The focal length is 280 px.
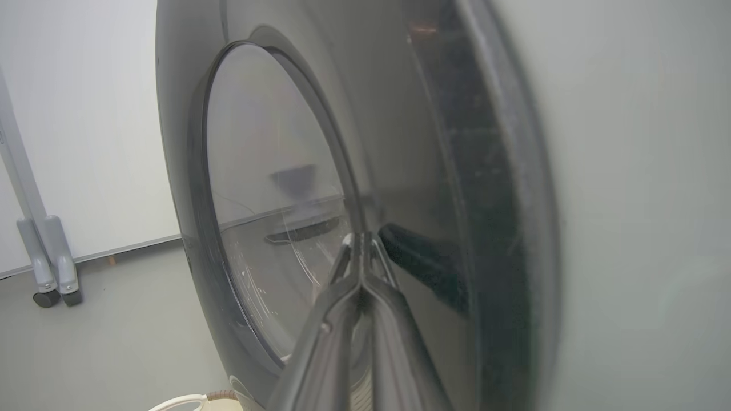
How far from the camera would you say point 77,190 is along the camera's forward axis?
0.885m

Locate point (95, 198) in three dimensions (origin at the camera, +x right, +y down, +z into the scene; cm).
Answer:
(-90.5, -0.8, 92.5)

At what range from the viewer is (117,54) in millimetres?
837

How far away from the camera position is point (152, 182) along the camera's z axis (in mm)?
1025

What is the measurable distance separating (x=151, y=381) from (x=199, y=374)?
0.100m

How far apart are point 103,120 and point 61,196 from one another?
27.7cm

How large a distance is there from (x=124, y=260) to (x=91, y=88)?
0.607 m

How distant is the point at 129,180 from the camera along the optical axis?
3.200 feet

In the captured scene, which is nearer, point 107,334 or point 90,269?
point 107,334

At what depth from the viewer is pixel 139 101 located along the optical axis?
36.08 inches

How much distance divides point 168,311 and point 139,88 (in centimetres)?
71.6

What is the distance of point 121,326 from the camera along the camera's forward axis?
745 mm

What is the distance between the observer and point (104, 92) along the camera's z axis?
0.848 metres

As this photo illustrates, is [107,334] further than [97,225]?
No

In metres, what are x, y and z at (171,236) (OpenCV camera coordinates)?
(-0.779, 0.143, 1.131)

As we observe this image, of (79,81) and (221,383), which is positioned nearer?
(221,383)

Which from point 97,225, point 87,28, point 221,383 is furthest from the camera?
point 97,225

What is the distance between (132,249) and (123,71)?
0.632m

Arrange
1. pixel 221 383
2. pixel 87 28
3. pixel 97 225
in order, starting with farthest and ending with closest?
1. pixel 97 225
2. pixel 87 28
3. pixel 221 383

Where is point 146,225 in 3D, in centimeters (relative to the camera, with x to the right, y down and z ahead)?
(-83.0, 9.1, 106.2)

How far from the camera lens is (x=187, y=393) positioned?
579 millimetres

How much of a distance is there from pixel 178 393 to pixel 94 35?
3.273 ft

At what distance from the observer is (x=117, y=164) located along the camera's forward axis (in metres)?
0.935
